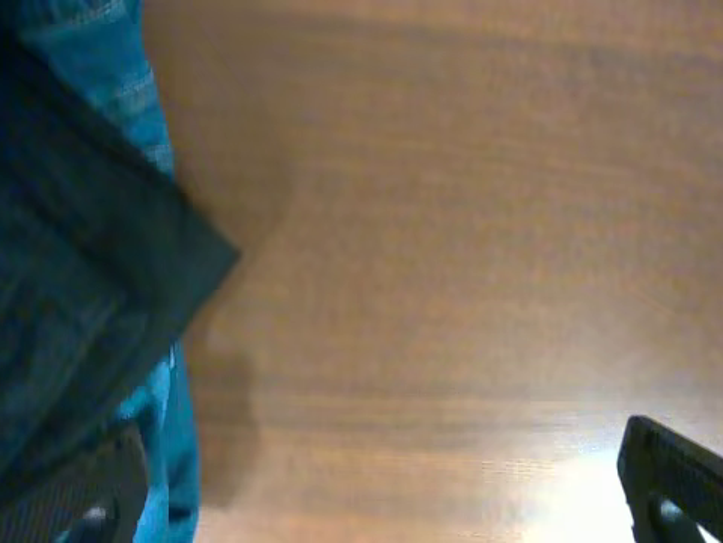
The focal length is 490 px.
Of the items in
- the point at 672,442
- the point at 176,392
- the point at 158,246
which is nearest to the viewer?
the point at 672,442

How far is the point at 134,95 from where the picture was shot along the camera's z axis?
10.91 inches

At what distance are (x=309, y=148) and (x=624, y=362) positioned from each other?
0.830 feet

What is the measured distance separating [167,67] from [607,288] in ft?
1.050

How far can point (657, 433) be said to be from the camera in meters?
0.081

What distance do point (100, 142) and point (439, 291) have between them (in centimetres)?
20.9

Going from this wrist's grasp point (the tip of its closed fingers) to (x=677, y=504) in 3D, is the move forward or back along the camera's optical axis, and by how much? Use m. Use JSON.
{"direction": "back", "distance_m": 0.019}

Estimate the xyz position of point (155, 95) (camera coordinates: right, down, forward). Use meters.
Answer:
(-0.116, -0.100, 0.283)

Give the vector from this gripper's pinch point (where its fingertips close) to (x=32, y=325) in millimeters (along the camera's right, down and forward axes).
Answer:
(-143, -11, 117)

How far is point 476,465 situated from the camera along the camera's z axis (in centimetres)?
31.8

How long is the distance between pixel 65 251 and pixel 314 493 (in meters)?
0.207

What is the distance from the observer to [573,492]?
0.320m

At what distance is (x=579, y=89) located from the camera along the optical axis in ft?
1.048

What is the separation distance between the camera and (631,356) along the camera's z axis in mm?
320

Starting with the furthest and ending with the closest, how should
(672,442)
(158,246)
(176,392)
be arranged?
(176,392) > (158,246) > (672,442)

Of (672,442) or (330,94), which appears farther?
(330,94)

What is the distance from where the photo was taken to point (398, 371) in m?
0.317

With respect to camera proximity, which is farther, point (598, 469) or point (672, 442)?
point (598, 469)

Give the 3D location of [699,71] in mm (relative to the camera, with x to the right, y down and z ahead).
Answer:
(232, -137, 321)

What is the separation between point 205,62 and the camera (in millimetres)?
314

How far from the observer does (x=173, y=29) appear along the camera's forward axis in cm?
31.4

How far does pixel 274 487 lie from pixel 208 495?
0.138 ft

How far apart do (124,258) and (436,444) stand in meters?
0.216

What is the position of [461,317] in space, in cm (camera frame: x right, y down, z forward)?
(6.6, 3.0, 31.8)

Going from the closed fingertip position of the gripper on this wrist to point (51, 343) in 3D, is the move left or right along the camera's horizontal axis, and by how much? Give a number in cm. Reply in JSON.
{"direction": "left", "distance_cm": 13.6}

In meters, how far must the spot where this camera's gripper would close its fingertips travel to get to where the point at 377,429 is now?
0.232

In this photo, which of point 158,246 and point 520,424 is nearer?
point 158,246
